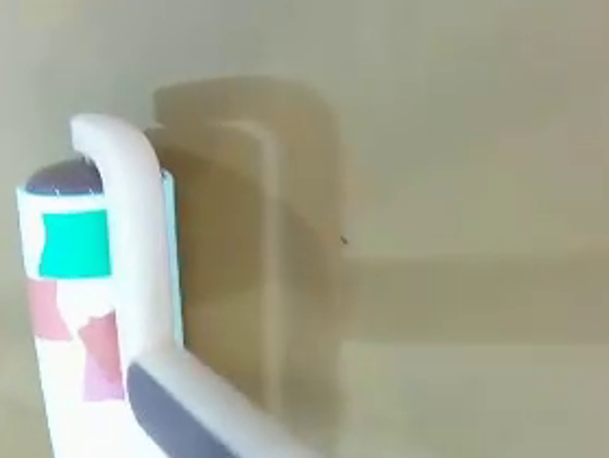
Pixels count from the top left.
Q1. Is the spot at column 321, row 38 nearer the camera than the spot at column 352, row 402 is? Return a boolean.
A1. true

Q2. dist the point located at column 84, row 358 to the spot at column 404, row 101, in centimetres? Tell me briefly.
A2. Estimated: 10.9 cm.

Q3. How far off is the spot at column 551, row 310 from the spot at column 588, row 131, in centimetres? Tell me briefly.
A3. ~5.1 cm

Q4. Tell me: the spot at column 588, row 131 or the spot at column 424, row 417, which is nearer the camera? Tell me briefly.
A4. The closer one is the spot at column 588, row 131.

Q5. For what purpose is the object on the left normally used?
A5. It appears to be a lint roller, which is normally used to remove lint and hair from fabric.

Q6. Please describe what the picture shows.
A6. A roller with a pale curved arm and a white cylinder bearing teal and pink patches lies on a plain beige surface, casting a shadow to its right.

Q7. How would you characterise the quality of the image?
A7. Soft and blurry, with overexposed highlights.

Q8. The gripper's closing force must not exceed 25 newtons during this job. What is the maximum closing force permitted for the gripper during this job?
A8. The maximum permitted closing force is 25 newtons.

